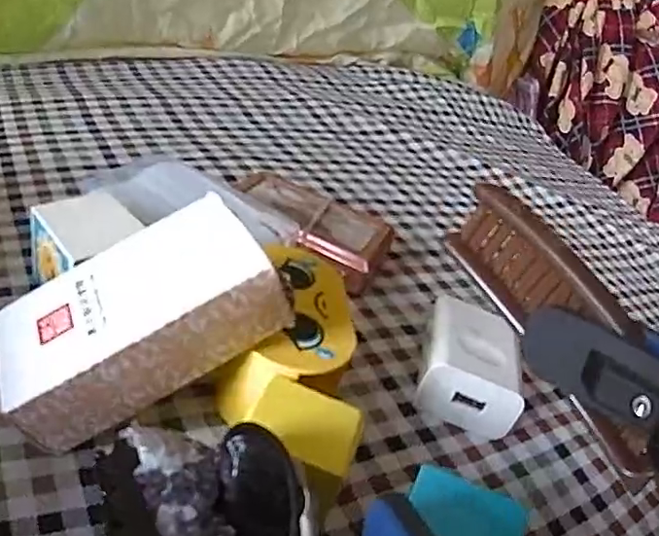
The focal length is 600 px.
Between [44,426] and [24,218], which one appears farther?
[24,218]

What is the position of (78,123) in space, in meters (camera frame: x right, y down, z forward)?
(-0.145, -0.090, 0.326)

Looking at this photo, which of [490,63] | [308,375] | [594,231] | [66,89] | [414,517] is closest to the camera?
[414,517]

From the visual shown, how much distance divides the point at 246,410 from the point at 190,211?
2.28 inches

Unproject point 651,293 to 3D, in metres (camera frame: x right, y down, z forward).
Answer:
(0.226, 0.009, 0.368)

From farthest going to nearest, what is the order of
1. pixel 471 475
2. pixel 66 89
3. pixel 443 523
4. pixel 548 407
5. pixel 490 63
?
pixel 490 63 → pixel 66 89 → pixel 548 407 → pixel 471 475 → pixel 443 523

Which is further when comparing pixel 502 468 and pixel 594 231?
pixel 594 231

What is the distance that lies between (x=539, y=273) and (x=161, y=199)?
0.490ft

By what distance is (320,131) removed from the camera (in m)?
0.408

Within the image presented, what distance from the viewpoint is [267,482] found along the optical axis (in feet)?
0.376

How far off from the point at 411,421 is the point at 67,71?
35.6cm

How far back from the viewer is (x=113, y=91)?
0.373 meters

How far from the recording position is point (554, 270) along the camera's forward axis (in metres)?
0.150

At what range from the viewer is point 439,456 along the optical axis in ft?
0.616

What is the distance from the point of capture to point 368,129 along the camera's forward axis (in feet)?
1.424

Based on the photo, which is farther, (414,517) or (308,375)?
(308,375)

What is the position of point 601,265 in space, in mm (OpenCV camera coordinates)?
(185, -7, 371)

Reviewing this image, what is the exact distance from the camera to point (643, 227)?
47.1 cm

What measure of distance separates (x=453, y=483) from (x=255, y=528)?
5.5 centimetres

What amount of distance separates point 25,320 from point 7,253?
81 millimetres

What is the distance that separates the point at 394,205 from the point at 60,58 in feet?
0.888

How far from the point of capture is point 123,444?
4.86 inches

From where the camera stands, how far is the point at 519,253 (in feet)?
0.518
